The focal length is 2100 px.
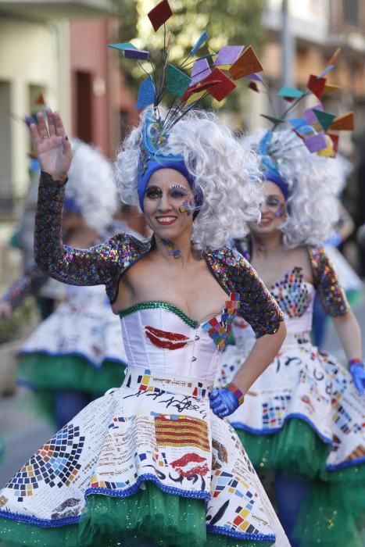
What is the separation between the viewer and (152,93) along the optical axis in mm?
7104

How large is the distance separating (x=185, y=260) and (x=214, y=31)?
18596 mm

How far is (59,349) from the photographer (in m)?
11.9

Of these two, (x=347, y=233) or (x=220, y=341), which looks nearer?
(x=220, y=341)

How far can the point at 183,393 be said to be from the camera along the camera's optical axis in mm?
6826

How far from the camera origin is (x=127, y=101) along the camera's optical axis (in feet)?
130

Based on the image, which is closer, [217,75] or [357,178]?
[217,75]

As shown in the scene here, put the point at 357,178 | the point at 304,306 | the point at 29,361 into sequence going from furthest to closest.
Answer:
1. the point at 357,178
2. the point at 29,361
3. the point at 304,306

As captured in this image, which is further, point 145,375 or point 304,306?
point 304,306

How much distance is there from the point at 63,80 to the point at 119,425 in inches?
1031

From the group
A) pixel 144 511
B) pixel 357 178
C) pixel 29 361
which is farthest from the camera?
pixel 357 178

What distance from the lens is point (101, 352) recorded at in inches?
465

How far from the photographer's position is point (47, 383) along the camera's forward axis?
11.7 m

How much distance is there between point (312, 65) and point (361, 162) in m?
33.3

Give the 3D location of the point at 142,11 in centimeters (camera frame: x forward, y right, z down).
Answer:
(2428, -46, -304)

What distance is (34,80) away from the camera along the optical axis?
101ft

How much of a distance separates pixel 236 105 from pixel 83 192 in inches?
596

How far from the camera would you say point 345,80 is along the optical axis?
65.8 meters

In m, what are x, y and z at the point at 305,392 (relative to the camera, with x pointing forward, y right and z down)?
(8.90, 0.52, 0.51)

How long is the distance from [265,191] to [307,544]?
1590 mm

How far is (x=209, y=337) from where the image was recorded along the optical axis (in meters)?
6.94

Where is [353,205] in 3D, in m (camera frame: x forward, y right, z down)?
(26.70, 2.18, -0.87)

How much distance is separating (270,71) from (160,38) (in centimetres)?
2706
